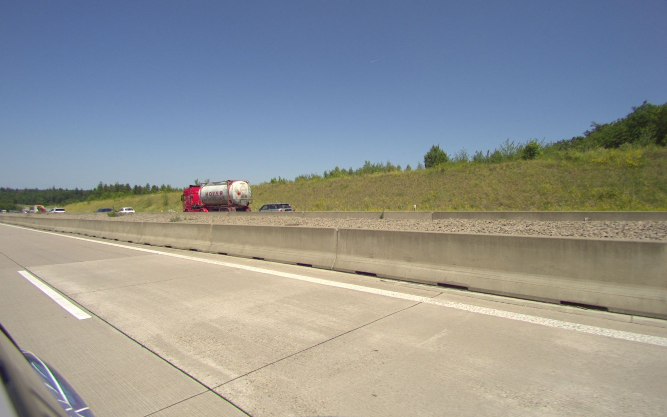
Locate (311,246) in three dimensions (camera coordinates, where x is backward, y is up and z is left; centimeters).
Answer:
(-917, -102, 45)

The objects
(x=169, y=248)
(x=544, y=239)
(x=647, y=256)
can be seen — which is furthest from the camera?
(x=169, y=248)

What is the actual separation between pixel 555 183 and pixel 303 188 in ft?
102

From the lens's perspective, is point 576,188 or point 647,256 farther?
point 576,188

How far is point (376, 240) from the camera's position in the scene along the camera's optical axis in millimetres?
7824

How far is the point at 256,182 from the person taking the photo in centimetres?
3567

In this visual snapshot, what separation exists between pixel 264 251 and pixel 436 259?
5.36m

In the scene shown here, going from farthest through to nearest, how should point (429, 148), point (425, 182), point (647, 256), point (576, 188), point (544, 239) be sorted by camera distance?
point (429, 148), point (425, 182), point (576, 188), point (544, 239), point (647, 256)

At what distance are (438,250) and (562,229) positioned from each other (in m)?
2.33

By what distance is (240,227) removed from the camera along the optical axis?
11348 millimetres

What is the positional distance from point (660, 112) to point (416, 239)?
86.4 meters

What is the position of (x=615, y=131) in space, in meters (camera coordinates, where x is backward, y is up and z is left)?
(-75.33, 16.10, -62.51)

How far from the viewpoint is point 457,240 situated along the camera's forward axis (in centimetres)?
656

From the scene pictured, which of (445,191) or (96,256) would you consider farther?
(445,191)

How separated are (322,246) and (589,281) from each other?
549cm

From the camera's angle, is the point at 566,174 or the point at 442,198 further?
the point at 442,198

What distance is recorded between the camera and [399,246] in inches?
292

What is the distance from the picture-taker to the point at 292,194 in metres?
49.9

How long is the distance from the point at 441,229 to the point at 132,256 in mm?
9357

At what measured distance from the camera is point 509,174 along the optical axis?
105ft

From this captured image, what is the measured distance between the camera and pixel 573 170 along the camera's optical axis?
28.7 m

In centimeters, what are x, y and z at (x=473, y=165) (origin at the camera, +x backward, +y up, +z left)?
(-3645, 427, -1525)

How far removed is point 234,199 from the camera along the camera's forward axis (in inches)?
1417
